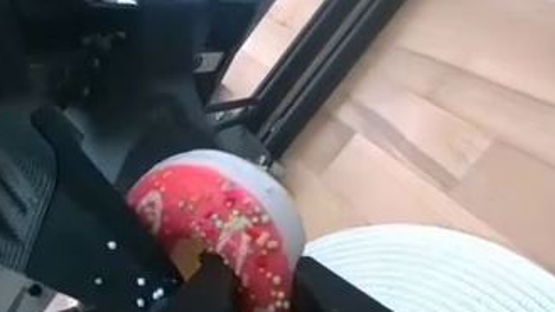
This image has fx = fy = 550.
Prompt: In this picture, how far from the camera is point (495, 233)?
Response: Roughly 33.1 cm

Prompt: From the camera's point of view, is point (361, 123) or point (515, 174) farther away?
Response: Point (361, 123)

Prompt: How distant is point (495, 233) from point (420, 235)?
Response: Roughly 4.6 cm

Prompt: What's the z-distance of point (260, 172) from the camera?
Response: Roughly 11.3 cm

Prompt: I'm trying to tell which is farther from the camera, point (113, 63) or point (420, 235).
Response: Point (420, 235)

